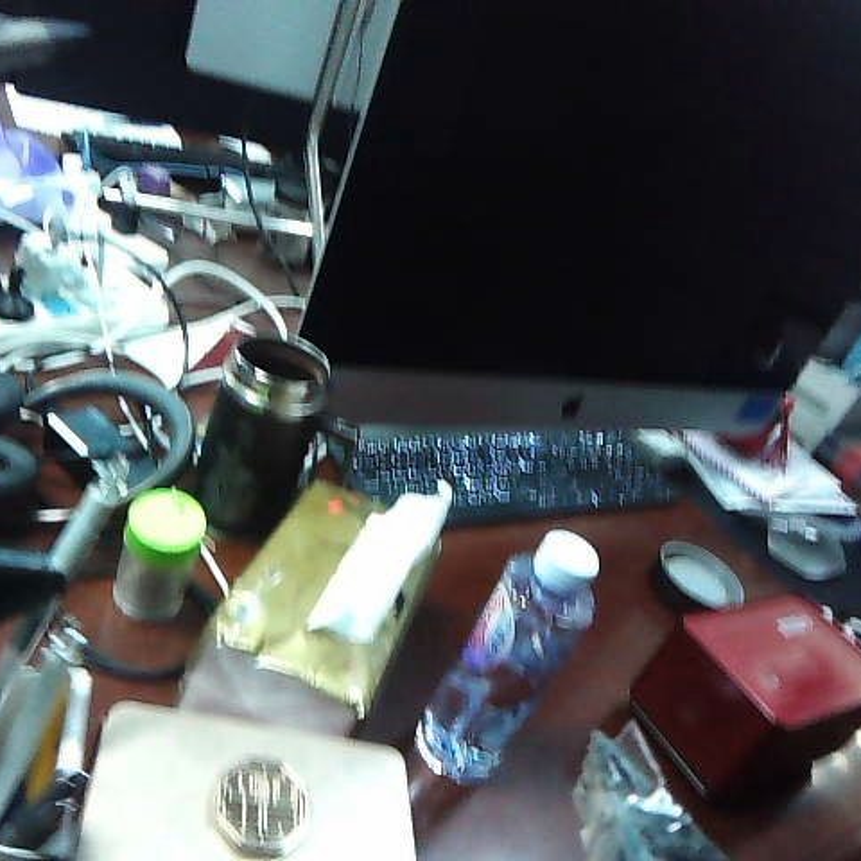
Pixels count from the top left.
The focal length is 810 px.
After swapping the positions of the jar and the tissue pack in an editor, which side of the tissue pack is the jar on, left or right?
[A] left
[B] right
[B] right
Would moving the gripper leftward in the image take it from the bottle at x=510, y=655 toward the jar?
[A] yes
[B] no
[A] yes
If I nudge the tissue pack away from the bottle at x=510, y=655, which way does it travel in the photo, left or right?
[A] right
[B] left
[B] left
